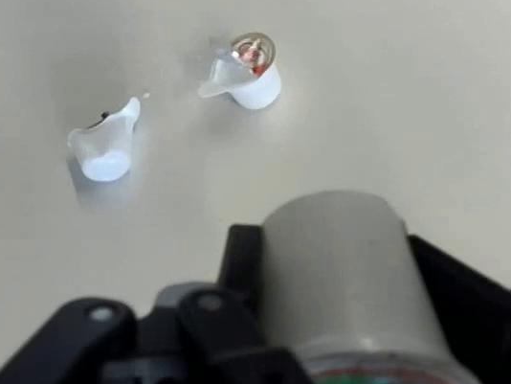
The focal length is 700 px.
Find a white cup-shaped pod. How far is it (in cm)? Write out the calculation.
Pixel: (100, 145)
Opposite edges: (101, 120), (128, 168)
Span in pixels = √((128 − 101)² + (168 − 120)²) = 55 px
Real span ≈ 3.1 cm
Distance from the camera = focal length × real span ÷ span in pixels = 700 × 3.1 ÷ 55 = 39.5 cm
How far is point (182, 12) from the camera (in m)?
0.443
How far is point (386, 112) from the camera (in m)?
0.361
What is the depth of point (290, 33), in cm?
40.7
